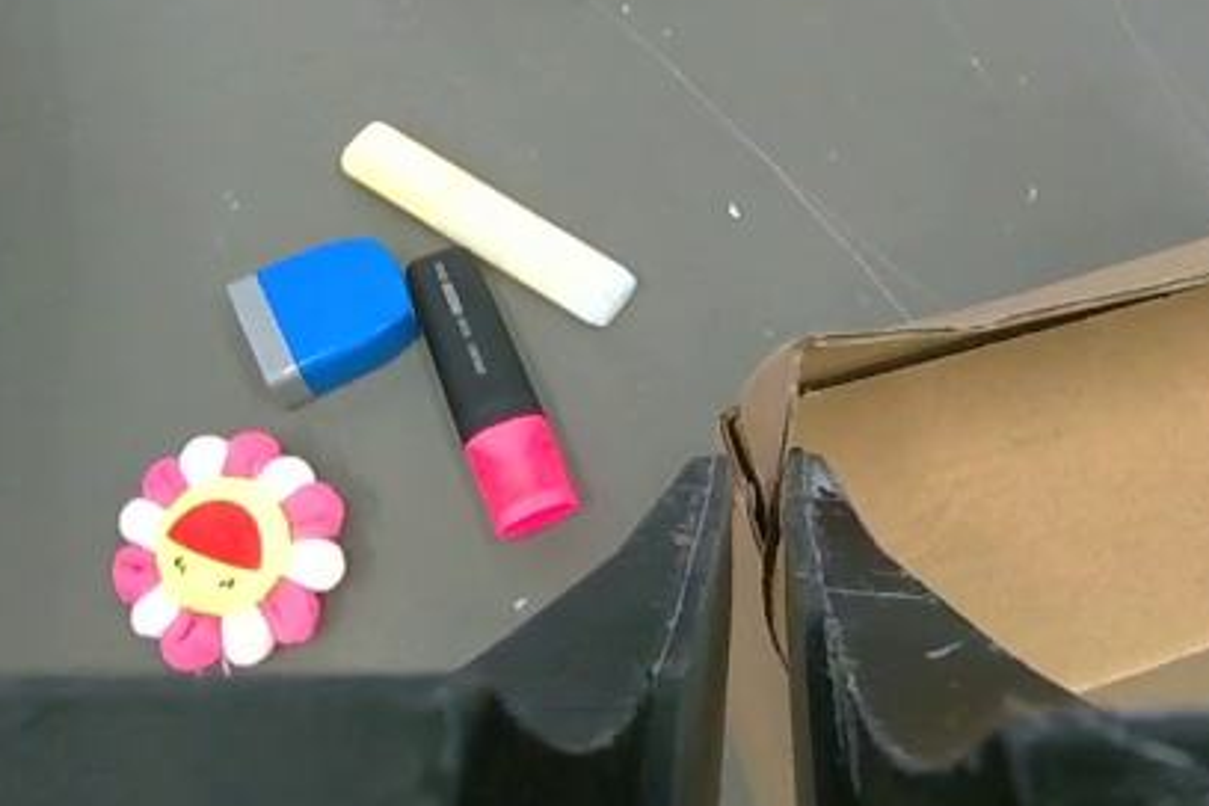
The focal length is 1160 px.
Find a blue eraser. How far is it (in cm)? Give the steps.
Pixel: (327, 315)
Endpoints: (250, 349), (403, 284)
Apparent size = √((403 - 250)² + (349 - 284)²) = 166 px
True size ≈ 5.2 cm
Depth = focal length · true size / apparent size = 1160 · 5.2 / 166 = 36.3 cm
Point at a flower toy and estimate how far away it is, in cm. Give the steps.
Pixel: (229, 561)
Endpoints: (114, 563), (332, 538)
Apparent size = √((332 - 114)² + (563 - 538)²) = 219 px
True size ≈ 6.6 cm
Depth = focal length · true size / apparent size = 1160 · 6.6 / 219 = 35.0 cm
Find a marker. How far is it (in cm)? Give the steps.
Pixel: (511, 448)
Endpoints: (449, 406), (527, 377)
Apparent size = √((527 - 449)² + (406 - 377)²) = 83 px
True size ≈ 2.6 cm
Depth = focal length · true size / apparent size = 1160 · 2.6 / 83 = 36.3 cm
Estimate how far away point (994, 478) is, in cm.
18.9
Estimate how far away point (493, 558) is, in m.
0.362
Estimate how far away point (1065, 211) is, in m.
0.434
